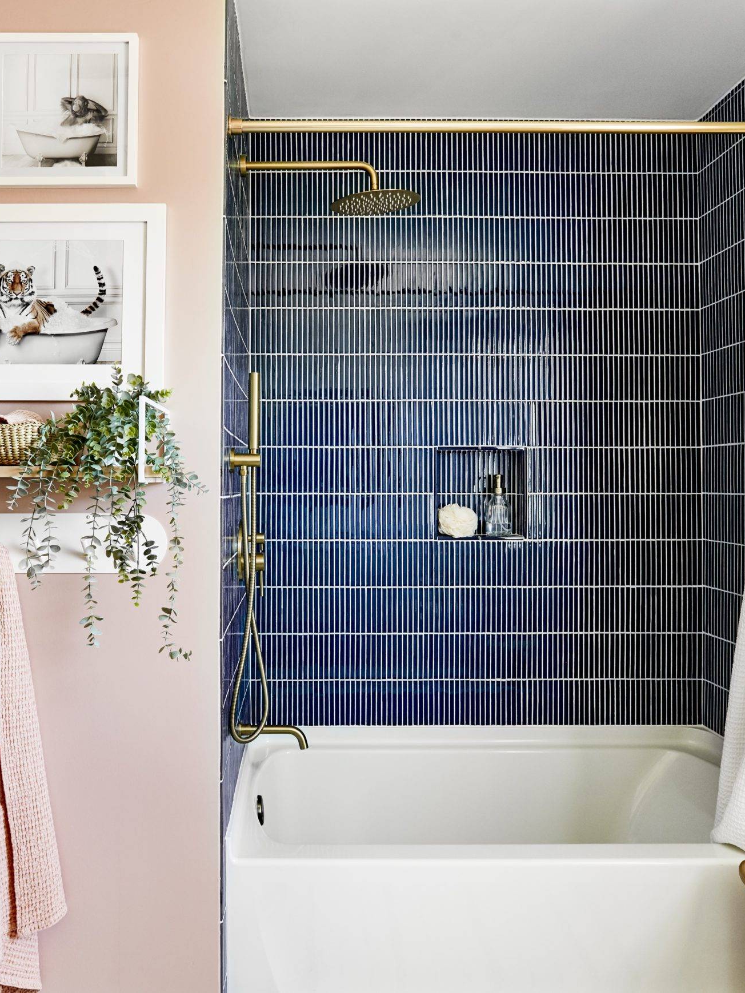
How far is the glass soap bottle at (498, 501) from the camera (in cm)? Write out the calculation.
Edge pixels: (495, 472), (499, 538)
Actual span: about 19.7 cm
Span in pixels = sqrt((499 - 495)^2 + (538 - 472)^2) = 66 px
Focal length: about 820 px
Depth = focal length * actual span / span in pixels = 820 * 19.7 / 66 = 244.8 cm
